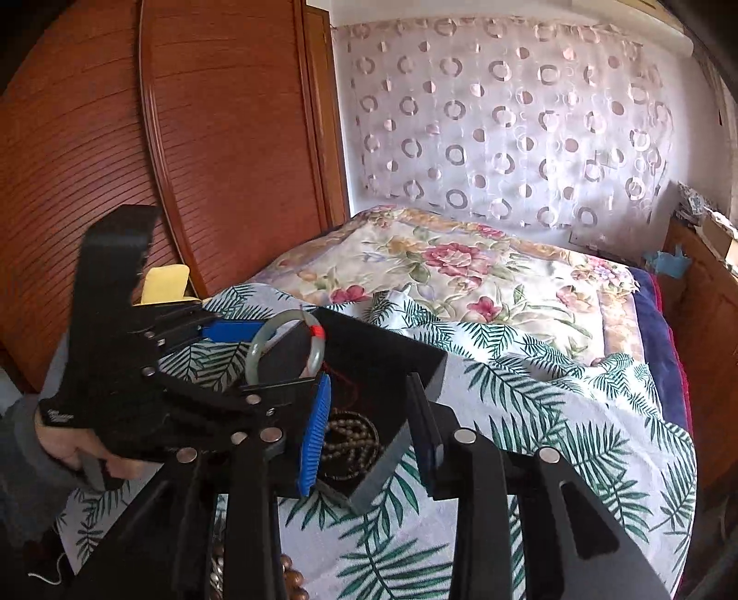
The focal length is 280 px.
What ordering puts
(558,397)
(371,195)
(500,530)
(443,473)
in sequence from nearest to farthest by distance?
(500,530), (443,473), (558,397), (371,195)

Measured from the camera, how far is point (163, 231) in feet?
2.29

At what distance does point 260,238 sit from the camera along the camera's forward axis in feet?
3.41

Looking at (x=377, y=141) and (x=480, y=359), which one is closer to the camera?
(x=480, y=359)

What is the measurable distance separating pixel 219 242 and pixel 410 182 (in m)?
1.52

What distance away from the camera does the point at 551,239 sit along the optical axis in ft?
5.28

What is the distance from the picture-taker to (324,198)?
4.228ft

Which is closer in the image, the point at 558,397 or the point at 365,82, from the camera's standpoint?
the point at 558,397

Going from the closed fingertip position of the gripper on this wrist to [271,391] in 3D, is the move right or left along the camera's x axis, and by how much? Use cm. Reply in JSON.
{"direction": "left", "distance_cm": 5.4}

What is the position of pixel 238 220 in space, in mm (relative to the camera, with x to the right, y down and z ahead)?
(-472, -330, 921)

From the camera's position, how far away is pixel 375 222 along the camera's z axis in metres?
1.24

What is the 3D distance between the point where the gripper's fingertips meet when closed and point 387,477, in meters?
0.09

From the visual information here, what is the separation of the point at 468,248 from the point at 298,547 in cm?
112.5

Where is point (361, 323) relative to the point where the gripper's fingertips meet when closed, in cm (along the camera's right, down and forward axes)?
(-0.6, -2.6, 10.9)

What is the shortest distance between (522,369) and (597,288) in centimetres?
59.7

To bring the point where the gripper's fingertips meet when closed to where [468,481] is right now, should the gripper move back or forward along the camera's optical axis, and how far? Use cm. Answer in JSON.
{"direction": "back", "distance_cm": 7.2}

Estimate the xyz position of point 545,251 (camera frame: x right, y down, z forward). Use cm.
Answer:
(75.2, -25.3, 101.3)

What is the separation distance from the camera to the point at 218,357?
303 mm

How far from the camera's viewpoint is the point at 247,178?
89.7 cm

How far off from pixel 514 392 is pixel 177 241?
93.8 centimetres

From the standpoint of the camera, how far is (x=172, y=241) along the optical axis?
0.74 meters

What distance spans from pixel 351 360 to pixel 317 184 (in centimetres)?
117.2

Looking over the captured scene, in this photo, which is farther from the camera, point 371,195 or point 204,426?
point 371,195

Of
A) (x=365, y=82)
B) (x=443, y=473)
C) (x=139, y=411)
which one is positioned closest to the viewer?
(x=443, y=473)

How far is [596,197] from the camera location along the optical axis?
1258mm

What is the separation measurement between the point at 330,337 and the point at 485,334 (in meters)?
0.47

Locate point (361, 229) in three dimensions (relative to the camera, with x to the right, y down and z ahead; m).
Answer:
(-0.026, -0.347, 1.179)
